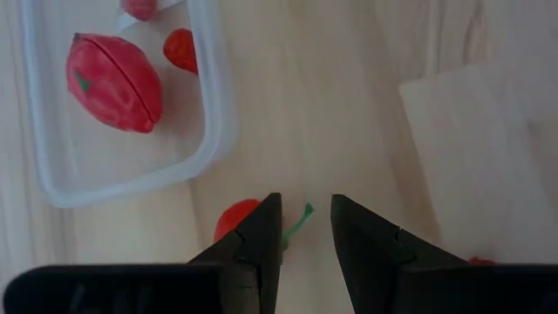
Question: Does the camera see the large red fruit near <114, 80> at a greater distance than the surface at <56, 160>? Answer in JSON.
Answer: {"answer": false}

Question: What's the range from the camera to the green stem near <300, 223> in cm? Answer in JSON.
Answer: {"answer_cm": 16.9}

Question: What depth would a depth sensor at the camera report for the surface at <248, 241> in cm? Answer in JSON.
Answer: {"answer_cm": 6.8}

